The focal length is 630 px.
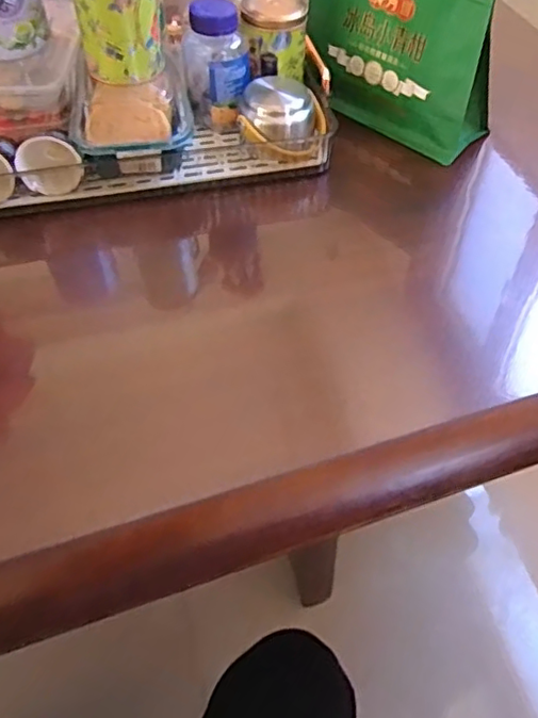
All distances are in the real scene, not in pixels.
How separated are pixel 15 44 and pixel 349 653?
0.993 m

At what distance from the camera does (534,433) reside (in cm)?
47.5

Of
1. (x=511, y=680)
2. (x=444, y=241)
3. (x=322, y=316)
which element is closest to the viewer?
(x=511, y=680)

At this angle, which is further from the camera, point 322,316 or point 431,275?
point 322,316

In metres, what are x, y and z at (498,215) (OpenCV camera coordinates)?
(0.873, -0.547, 2.245)

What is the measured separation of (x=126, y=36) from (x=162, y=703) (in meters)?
0.957

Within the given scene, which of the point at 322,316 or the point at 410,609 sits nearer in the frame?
the point at 410,609

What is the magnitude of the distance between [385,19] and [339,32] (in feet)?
0.208

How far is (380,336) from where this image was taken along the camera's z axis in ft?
8.812

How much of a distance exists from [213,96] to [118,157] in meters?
0.114

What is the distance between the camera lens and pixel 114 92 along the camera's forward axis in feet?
1.890

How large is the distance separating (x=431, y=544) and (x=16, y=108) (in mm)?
926

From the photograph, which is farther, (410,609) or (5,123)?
(410,609)

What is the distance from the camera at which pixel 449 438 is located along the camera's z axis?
0.459 m

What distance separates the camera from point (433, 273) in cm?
255.7

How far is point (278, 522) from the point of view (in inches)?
17.58

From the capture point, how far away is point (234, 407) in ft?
8.185

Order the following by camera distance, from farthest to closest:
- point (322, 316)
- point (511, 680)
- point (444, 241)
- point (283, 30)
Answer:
point (322, 316), point (444, 241), point (511, 680), point (283, 30)

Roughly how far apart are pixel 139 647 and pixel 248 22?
3.125 feet

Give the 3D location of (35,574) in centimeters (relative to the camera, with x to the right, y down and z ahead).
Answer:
(-13.8, 12.5, 42.9)

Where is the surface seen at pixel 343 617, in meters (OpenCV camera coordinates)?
(0.130, 0.413, 1.110)

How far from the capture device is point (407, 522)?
3.716 feet

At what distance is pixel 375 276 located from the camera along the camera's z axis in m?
2.679
